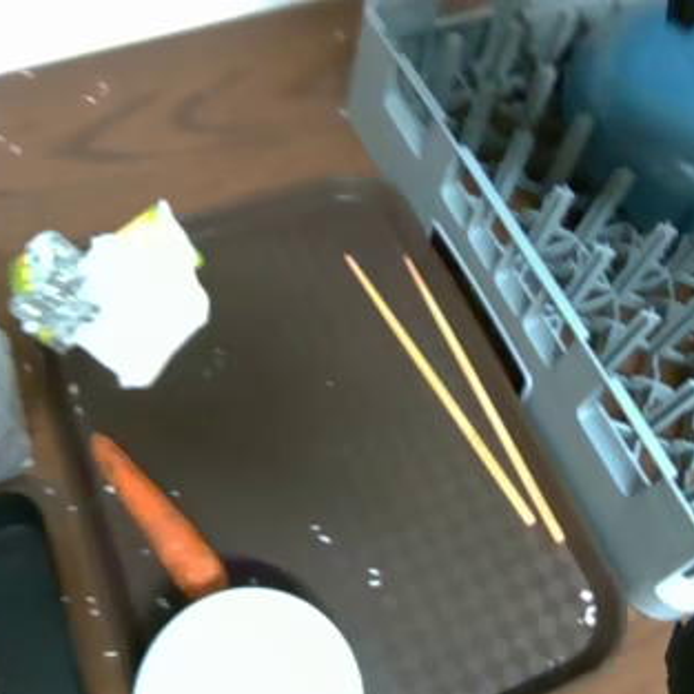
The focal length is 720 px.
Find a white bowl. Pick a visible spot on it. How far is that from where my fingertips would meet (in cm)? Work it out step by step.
Where the fingertips would meet: pixel (324, 655), depth ≈ 9.5 cm
White bowl: pixel (249, 630), depth ≈ 40.5 cm
Forward = object depth − fingertip depth = 40.5 − 9.5 = 31.0 cm
Right of the fingertips ≈ -4.5 cm
Down from the fingertips ≈ 9.6 cm
Straight-line distance = √(forward² + right² + down²) = √(31.0² + (-4.5)² + 9.6²) = 32.8 cm
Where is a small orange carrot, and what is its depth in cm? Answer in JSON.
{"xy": [189, 562], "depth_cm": 42.3}
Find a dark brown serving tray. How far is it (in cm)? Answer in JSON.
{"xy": [289, 429], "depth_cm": 49.1}
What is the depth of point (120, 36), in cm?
63.0
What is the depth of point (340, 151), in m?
0.607
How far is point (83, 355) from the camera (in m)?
0.500
